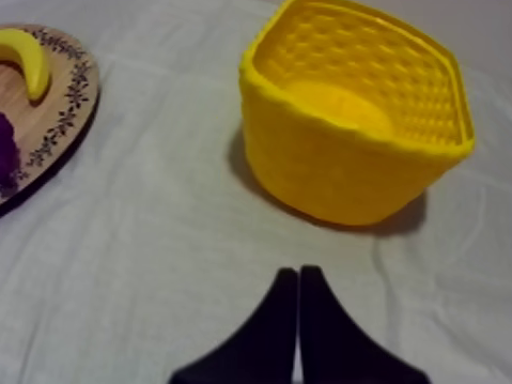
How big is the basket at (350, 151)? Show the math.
Physical span ≈ 16.4 cm
Edges: (254, 42), (434, 180)
Span in the image = √((434 - 254)² + (180 - 42)²) = 227 px
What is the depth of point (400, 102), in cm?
42.7
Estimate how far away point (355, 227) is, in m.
0.340
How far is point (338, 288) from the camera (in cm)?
29.7
